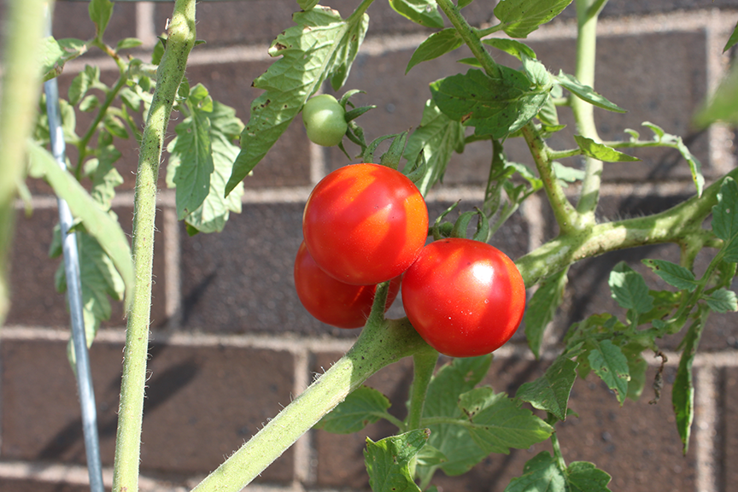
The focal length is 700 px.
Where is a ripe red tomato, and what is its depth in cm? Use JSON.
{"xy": [365, 224], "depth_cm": 20.7}
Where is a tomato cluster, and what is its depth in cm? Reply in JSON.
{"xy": [392, 248], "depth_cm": 20.9}
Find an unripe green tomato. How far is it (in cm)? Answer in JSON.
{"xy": [325, 120], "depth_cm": 21.9}
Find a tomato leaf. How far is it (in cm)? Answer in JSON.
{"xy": [307, 73], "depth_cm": 21.7}
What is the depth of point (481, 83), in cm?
21.3
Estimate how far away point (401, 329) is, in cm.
22.4
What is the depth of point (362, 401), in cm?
28.1
